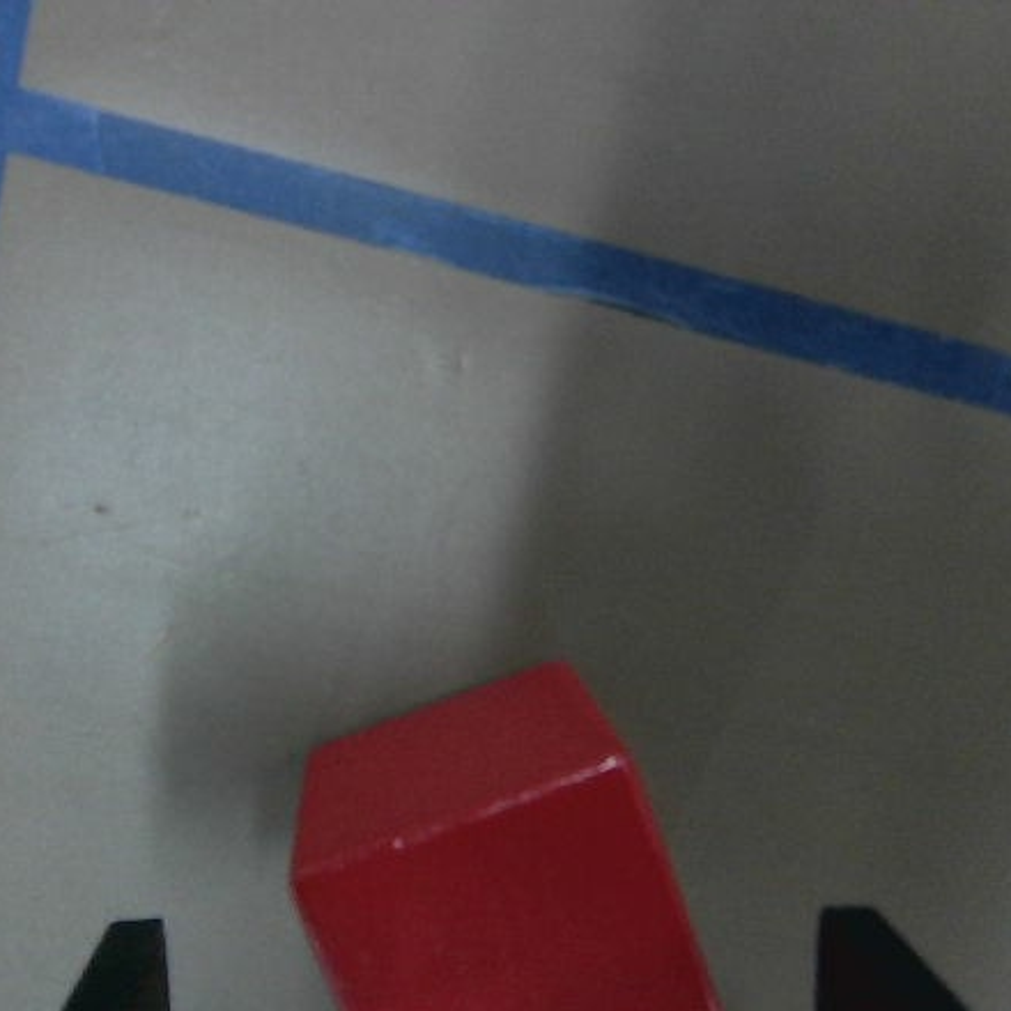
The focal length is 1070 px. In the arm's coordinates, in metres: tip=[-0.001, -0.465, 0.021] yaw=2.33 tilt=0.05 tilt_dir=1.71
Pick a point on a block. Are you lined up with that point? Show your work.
Block: at (490, 897)
Spot straight below the gripper: (484, 937)
Error right in the picture ≈ 0.000 m
Error up in the picture ≈ 0.016 m
Picture right, in the arm's axes = (cos(yaw), sin(yaw)) = (cos(2.33), sin(2.33)) = (-0.688, 0.725)
Picture up, in the arm's axes = (-sin(yaw), cos(yaw)) = (-0.725, -0.688)
Move = error right × picture right + error up × picture up = 0.000 × (-0.688, 0.725) + 0.016 × (-0.725, -0.688) = (-0.012, -0.011) m
New position = tip + move = (-0.001, -0.465) + (-0.012, -0.011) = (-0.013, -0.476) m
Distance to move = √((-0.012)² + (-0.011)²) = 0.016 m
Lined up (within 0.02 m)? 0.016 < 0.02, so yes
